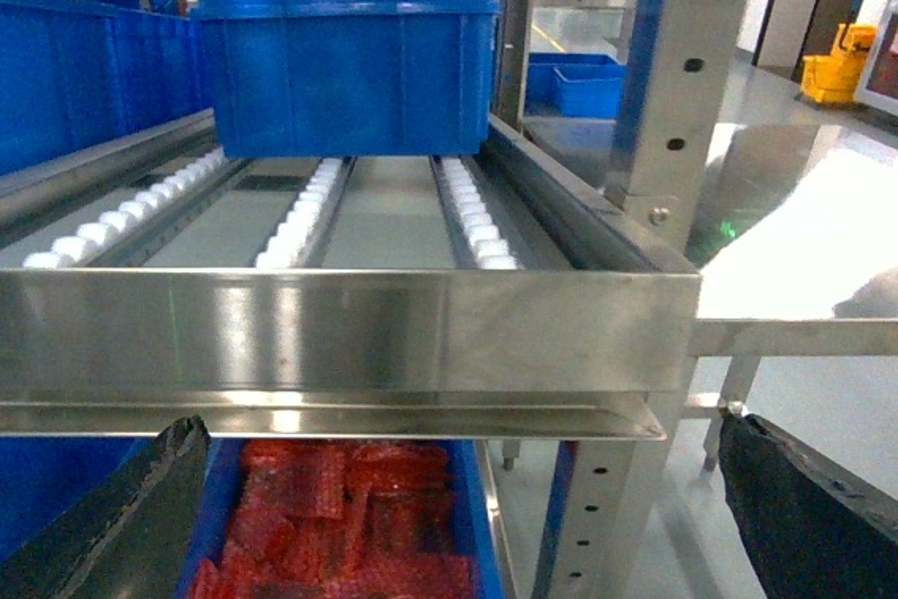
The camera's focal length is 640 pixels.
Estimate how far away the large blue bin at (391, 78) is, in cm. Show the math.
Real span ≈ 31.9 cm
Opposite edges: (214, 84), (490, 76)
Span in pixels = √((490 − 214)² + (84 − 76)²) = 276 px
Distance from the camera = focal length × real span / span in pixels = 640 × 31.9 / 276 = 74.0 cm
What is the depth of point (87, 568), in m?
0.07
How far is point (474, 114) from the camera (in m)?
0.75
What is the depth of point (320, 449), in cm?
91.7
